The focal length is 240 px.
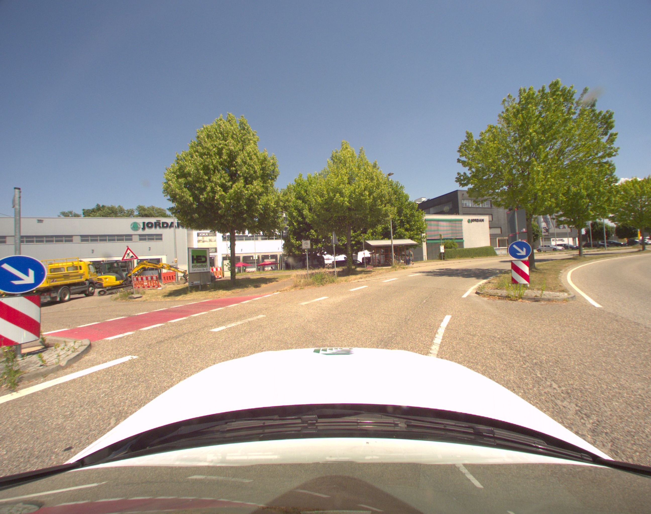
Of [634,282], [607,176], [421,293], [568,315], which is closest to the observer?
[568,315]

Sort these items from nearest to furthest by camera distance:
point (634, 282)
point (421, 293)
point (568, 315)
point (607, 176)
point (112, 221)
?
1. point (568, 315)
2. point (421, 293)
3. point (634, 282)
4. point (607, 176)
5. point (112, 221)

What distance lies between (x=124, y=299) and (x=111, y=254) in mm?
34672

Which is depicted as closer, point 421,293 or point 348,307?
point 348,307

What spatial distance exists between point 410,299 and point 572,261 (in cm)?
2039

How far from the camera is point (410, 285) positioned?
11022 mm

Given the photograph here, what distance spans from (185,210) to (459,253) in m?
33.1

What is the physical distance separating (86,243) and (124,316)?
4367cm

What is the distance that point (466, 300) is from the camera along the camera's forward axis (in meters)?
7.43

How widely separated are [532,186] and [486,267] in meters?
9.96

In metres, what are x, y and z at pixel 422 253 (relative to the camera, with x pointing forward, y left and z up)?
(37.20, -14.09, 0.36)

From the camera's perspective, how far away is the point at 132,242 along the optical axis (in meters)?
40.2

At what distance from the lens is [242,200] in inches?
498

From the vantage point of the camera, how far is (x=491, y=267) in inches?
738

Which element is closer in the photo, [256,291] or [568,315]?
[568,315]

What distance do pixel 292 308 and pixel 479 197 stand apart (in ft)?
41.5

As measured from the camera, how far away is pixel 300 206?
24606 mm

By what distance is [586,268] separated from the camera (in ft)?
50.5

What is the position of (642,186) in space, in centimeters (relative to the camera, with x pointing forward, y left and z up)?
(2620, -3358, 739)

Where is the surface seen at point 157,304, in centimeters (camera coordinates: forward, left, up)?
(1129, 797, -223)

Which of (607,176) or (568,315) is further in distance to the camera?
(607,176)

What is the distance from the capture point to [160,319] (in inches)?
281

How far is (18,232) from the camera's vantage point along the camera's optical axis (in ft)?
118
